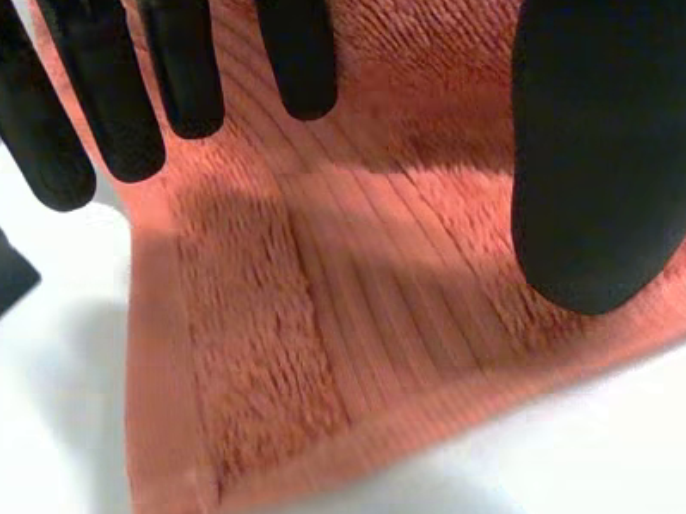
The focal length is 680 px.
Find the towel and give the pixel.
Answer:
[416,274]

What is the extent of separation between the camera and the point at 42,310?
0.19m

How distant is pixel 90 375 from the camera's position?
160mm

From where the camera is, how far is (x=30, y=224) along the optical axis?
23.1 cm

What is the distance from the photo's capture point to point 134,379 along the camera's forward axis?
5.94 inches

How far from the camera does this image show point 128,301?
176 millimetres

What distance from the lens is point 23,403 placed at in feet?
0.53

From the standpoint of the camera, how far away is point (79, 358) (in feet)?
0.54

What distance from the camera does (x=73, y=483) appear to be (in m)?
0.14
